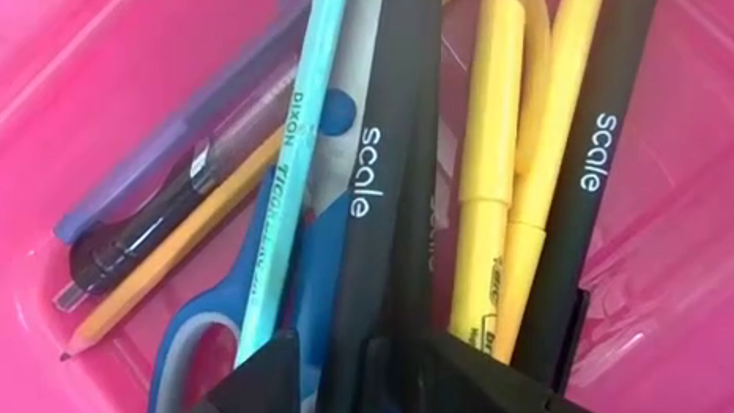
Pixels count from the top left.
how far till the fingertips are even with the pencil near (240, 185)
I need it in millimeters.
32
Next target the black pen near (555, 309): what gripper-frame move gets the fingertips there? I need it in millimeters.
40 to the right / 11 up / 1 back
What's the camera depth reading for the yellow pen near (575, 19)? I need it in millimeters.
103
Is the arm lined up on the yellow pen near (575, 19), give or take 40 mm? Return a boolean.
False
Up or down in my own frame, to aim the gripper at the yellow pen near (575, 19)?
up
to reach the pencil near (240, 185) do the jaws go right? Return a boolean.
False
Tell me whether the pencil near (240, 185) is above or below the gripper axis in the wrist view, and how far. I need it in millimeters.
30 up
